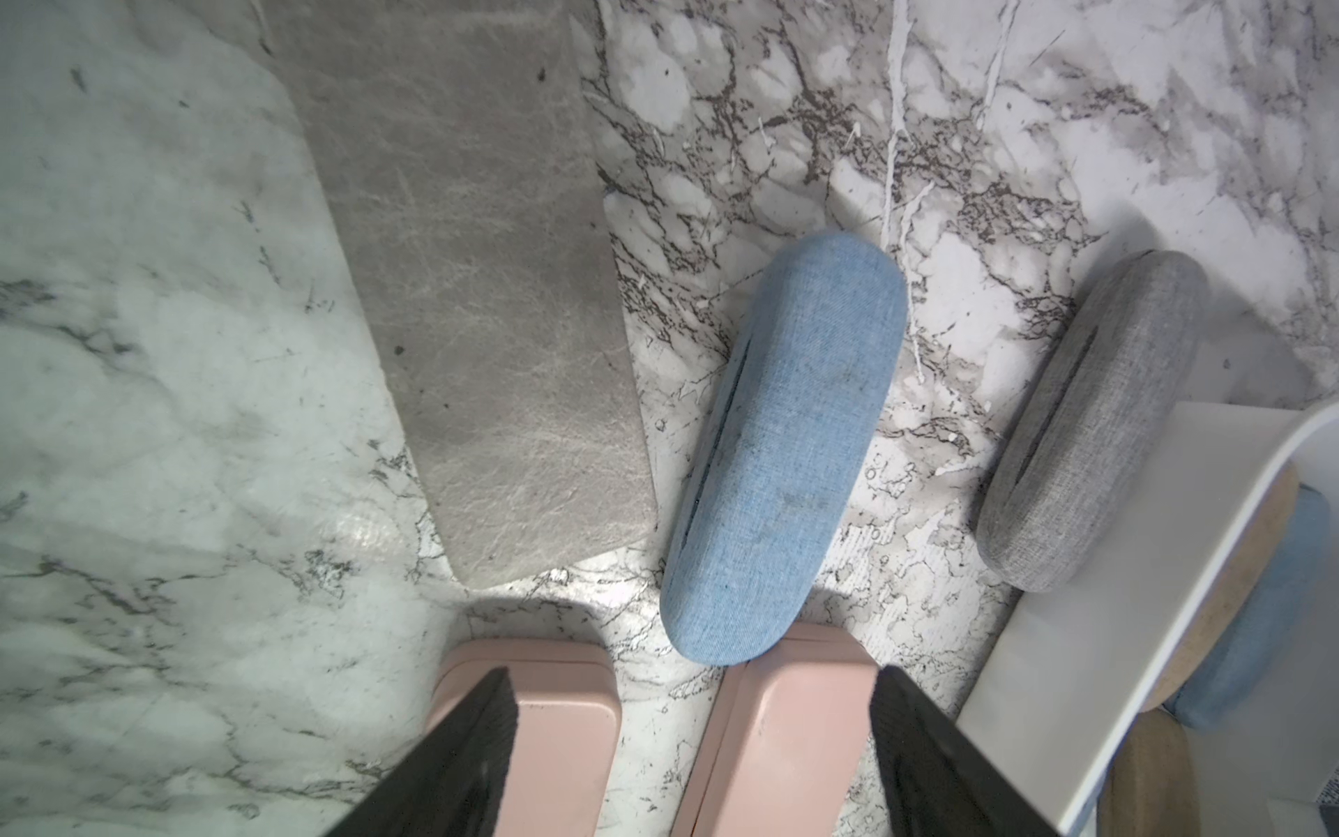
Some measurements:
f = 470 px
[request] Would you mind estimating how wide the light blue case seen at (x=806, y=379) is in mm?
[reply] approx. 60 mm
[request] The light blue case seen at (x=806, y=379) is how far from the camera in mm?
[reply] approx. 154 mm
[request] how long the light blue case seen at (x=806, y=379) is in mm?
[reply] approx. 152 mm
